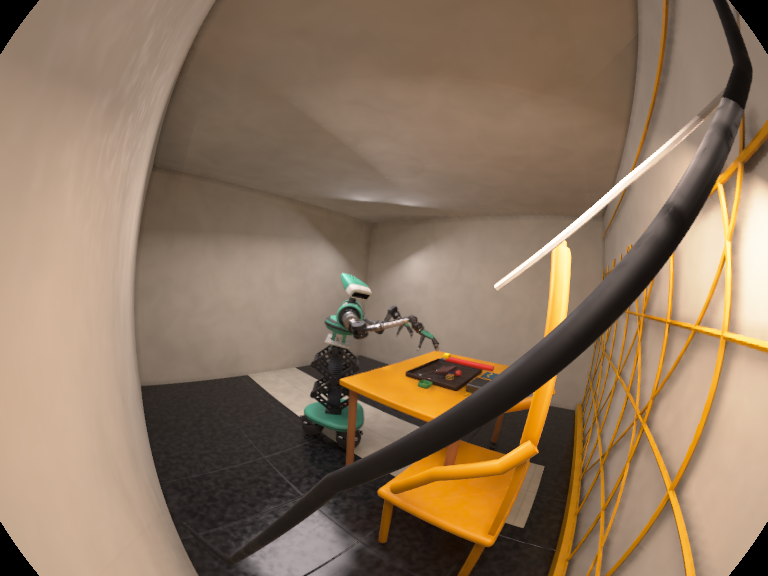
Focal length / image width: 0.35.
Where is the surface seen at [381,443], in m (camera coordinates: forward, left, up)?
(2.080, 0.022, -1.345)

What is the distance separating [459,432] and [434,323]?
12.885 ft

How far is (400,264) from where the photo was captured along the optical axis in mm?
4432

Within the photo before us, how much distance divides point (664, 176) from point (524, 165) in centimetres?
137.2

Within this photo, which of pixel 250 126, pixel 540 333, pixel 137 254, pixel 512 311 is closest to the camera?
pixel 250 126

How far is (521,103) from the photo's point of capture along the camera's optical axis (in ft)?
3.666

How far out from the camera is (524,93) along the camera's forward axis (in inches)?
40.42

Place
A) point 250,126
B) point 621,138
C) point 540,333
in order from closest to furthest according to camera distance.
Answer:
point 621,138, point 250,126, point 540,333

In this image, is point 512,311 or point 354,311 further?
point 512,311

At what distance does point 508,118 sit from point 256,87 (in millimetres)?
1499

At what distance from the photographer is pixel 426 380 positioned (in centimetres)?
167.9

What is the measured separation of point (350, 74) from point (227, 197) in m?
2.429

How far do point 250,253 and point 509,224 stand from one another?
11.201 ft

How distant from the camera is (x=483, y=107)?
124.5 centimetres

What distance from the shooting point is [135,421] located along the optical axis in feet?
2.336

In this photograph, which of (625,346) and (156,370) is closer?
(625,346)

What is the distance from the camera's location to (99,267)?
0.981ft

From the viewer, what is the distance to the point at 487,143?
64.96 inches

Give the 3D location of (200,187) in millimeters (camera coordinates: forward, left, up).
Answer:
(2497, 2135, 1169)

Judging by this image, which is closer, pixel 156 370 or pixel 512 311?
pixel 156 370

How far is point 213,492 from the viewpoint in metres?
1.109

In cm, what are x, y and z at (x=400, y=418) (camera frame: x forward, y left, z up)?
(258.7, -17.1, -135.5)

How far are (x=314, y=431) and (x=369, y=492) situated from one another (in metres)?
0.781
